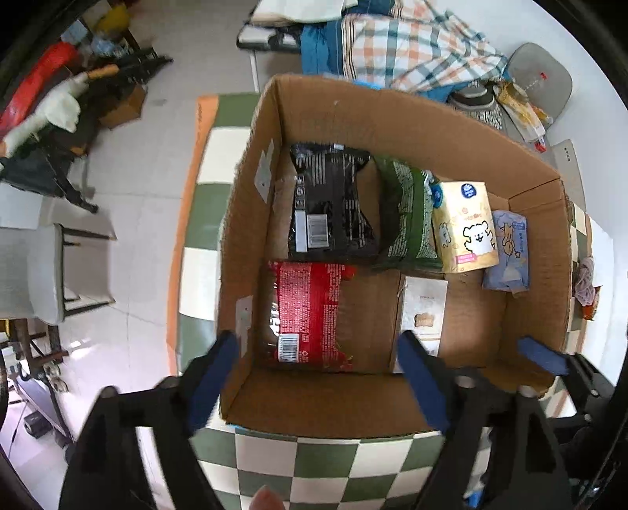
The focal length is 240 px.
Prompt: For my depth test, please say which of the point at x=256, y=407 and the point at x=324, y=148 is the farther object.
Response: the point at x=324, y=148

Prompt: Along the viewing direction, how far away is the point at x=268, y=369?
Response: 22.1 centimeters

Prompt: Is the point at x=507, y=365 less than 15 centimeters from the camera?
Response: no

Prompt: Give me the depth of the point at x=125, y=242.
Response: 90.4 centimeters

Prompt: Judging by depth only, is the point at x=143, y=354 nearer to the viewer than the point at x=192, y=295?
Response: no

